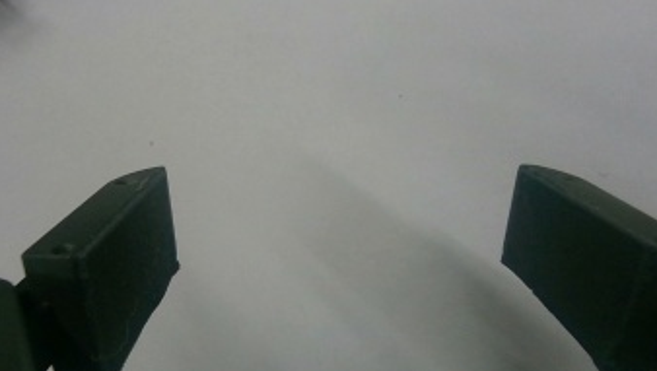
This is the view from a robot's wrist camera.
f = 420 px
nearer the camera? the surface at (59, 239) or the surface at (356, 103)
The surface at (59, 239).

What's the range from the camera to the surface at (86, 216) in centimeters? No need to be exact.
7 cm.

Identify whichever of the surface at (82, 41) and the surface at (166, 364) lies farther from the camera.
The surface at (82, 41).

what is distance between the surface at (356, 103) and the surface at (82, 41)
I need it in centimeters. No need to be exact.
19 cm.

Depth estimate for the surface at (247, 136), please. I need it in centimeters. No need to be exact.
17 cm.

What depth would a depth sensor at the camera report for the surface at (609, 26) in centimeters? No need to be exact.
15 cm.

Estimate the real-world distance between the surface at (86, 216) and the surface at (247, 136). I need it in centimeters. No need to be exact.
11 cm.

